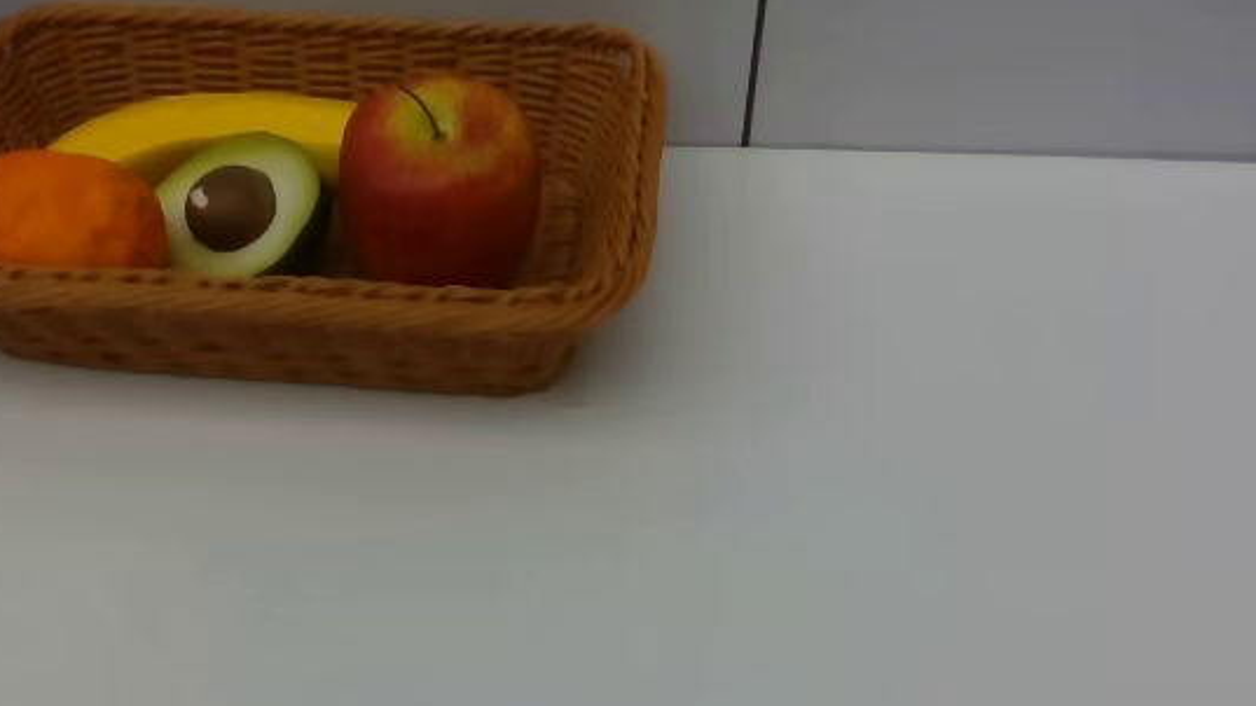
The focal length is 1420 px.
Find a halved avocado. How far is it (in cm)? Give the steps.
Location: (239, 202)
Edges: (166, 211), (329, 199)
Apparent span = sqrt((329 - 166)**2 + (211 - 199)**2) = 163 px
Real span ~ 6.6 cm
Depth = focal length * real span / apparent span = 1420 * 6.6 / 163 = 57.5 cm
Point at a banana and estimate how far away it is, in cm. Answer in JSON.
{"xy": [206, 125], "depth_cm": 61.0}
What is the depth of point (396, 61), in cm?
65.2
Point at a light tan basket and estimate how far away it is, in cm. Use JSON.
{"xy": [263, 344], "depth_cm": 55.2}
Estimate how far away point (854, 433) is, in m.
0.565
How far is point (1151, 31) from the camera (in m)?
0.653
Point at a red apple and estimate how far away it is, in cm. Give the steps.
Location: (440, 181)
Edges: (340, 172), (539, 186)
Apparent span = sqrt((539 - 340)**2 + (186 - 172)**2) = 199 px
Real span ~ 7.8 cm
Depth = focal length * real span / apparent span = 1420 * 7.8 / 199 = 55.7 cm
